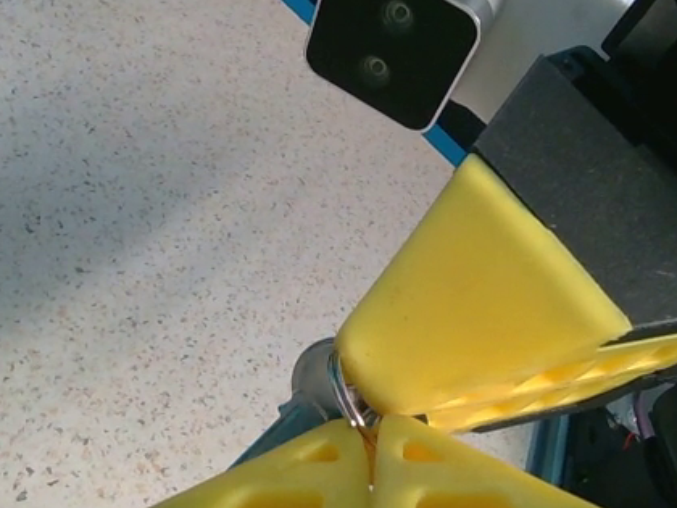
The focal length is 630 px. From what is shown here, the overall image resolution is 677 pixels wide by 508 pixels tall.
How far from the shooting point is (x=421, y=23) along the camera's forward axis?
151 mm

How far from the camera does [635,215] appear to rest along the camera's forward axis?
0.097 m

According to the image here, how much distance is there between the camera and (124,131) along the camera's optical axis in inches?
15.53

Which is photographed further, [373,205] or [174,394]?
[373,205]

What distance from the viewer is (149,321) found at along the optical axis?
0.328 metres

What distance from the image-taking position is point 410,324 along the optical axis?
94mm

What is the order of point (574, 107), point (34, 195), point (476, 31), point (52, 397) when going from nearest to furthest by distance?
point (574, 107) → point (476, 31) → point (52, 397) → point (34, 195)

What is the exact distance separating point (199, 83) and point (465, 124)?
321 mm

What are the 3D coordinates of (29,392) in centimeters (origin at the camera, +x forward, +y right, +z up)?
(27.4, -13.1, -5.9)

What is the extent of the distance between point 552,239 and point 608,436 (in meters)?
0.456

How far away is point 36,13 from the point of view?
407 mm

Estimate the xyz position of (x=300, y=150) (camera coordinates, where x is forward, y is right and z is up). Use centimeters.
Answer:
(49.2, -2.9, 8.1)

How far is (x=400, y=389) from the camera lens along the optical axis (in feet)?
0.308

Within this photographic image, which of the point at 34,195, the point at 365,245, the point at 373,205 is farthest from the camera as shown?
the point at 373,205

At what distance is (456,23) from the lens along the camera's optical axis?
0.147 m

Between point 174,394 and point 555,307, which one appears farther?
point 174,394

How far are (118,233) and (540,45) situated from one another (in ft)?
0.862

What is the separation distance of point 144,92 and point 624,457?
0.406 m

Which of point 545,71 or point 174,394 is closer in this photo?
point 545,71

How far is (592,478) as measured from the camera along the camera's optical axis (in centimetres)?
42.6

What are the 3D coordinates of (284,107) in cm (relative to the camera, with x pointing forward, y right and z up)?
(51.6, -4.4, 12.2)

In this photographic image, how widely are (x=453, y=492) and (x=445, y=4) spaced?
115 mm

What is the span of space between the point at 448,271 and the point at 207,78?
1.387 feet
